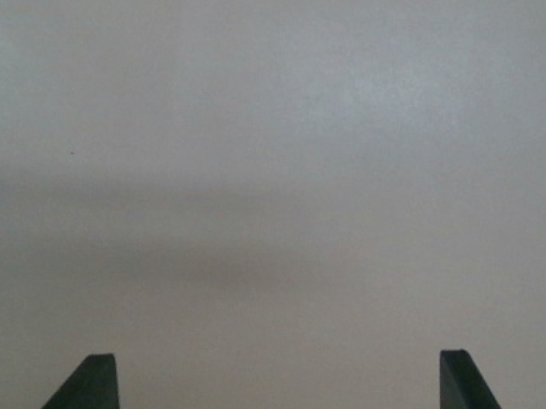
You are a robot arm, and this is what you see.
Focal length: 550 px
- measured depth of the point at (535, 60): 60.3cm
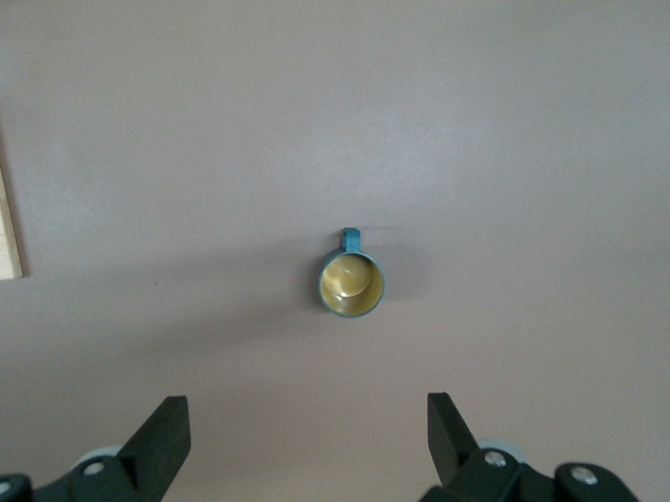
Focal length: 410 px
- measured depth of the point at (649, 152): 57.1cm
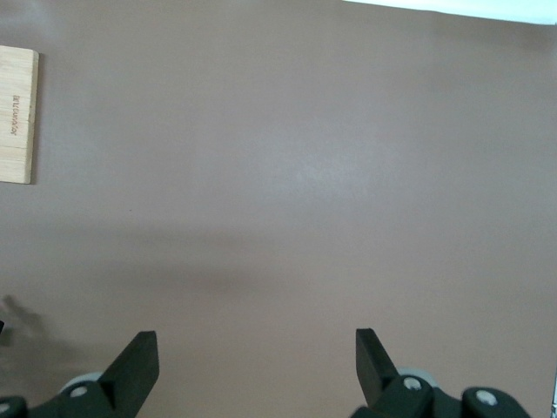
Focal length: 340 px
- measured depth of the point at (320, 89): 62.9cm
